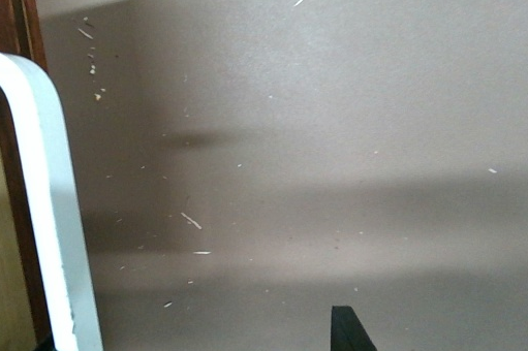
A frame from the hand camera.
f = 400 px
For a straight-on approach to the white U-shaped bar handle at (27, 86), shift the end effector 0.047 metres to the left and 0.089 metres up.
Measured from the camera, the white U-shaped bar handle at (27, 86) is 0.108 metres away.
